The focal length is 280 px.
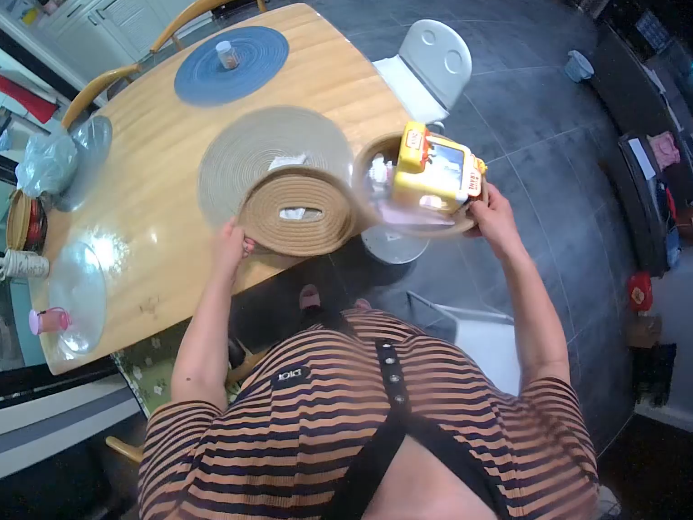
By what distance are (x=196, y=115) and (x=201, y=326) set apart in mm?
547

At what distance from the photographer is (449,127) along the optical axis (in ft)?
4.488

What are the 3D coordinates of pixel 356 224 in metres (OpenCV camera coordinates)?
(0.020, -0.069, 0.541)

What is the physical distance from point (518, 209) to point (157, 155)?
1.604m

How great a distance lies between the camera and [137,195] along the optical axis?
553 mm

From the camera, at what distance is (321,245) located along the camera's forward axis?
1.704ft

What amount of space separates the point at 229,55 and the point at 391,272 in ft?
3.569

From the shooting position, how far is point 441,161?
1.149 feet

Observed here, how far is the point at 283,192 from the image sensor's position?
0.526 metres

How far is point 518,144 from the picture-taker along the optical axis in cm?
127.7

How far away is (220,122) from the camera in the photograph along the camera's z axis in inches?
22.47

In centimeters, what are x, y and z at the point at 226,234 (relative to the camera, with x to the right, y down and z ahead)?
(-20.6, -4.4, 45.2)

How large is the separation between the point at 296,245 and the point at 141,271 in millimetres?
396

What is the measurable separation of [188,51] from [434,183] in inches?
34.97

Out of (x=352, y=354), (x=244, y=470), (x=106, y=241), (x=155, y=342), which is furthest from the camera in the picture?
(x=155, y=342)

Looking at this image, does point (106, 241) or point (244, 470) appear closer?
point (244, 470)

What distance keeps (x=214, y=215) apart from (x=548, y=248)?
1559 millimetres

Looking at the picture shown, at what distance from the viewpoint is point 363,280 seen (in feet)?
4.142

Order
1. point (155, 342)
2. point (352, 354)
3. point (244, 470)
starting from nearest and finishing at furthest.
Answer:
point (244, 470) → point (352, 354) → point (155, 342)

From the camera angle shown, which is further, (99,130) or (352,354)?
(99,130)

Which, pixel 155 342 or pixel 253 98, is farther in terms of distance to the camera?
pixel 155 342

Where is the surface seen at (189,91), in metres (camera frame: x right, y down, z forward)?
(-0.415, -0.469, 0.575)

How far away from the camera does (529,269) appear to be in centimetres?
31.8
